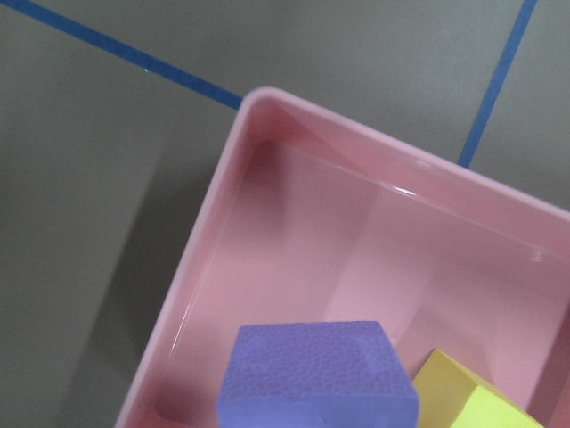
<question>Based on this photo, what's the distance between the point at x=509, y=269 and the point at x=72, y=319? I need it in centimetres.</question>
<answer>33 centimetres</answer>
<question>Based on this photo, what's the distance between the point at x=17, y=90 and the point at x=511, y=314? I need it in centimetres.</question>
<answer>40 centimetres</answer>
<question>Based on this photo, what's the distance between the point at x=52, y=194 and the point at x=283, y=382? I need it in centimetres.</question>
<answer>25 centimetres</answer>
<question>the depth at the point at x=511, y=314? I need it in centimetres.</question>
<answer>32 centimetres</answer>
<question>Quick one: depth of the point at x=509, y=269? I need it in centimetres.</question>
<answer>32 centimetres</answer>
